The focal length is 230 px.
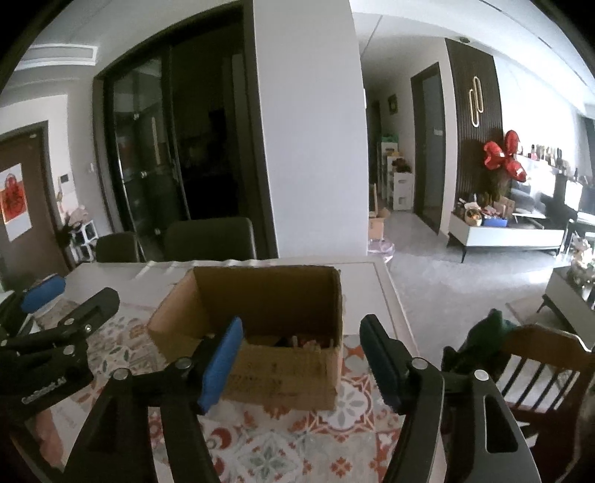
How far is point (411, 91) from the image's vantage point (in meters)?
2.361

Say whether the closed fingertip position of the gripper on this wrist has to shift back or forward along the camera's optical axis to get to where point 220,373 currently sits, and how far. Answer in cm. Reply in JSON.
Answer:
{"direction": "back", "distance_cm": 4.8}

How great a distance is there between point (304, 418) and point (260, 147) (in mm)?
1293

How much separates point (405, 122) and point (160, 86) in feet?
10.861

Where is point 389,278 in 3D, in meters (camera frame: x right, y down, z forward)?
(0.215, 0.056, 0.529)

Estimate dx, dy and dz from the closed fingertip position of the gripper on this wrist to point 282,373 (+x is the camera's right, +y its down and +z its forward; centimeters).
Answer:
(-2.0, 8.3, 8.3)

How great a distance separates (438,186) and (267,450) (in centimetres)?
301.9

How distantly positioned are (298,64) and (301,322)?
1.320 m

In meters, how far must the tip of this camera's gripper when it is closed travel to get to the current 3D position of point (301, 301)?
0.216

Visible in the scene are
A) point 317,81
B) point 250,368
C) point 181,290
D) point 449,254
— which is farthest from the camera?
point 449,254

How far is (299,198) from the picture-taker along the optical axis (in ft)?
4.374

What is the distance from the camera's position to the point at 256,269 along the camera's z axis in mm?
328

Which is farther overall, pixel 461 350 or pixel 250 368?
pixel 461 350

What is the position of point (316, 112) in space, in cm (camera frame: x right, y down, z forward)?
(8.6, -79.7, 109.0)

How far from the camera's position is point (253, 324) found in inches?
15.04

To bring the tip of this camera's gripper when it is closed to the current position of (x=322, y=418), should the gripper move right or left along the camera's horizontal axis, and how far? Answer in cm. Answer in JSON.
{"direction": "right", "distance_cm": 2.8}

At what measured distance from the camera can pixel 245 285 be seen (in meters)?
0.341

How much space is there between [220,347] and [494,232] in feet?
7.917

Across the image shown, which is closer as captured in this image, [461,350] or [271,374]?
[271,374]

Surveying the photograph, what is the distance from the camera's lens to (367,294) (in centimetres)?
48.7

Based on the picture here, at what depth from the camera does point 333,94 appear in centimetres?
103.2

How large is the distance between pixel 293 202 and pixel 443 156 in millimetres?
1900

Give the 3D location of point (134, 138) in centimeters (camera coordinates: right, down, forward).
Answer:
(-133.2, -93.5, 128.8)

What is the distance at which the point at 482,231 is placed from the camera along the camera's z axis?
5.277 feet

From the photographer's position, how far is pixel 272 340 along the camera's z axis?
381 mm

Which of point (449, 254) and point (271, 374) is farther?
point (449, 254)

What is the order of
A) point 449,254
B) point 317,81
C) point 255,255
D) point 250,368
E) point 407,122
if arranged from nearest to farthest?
point 250,368, point 255,255, point 317,81, point 449,254, point 407,122
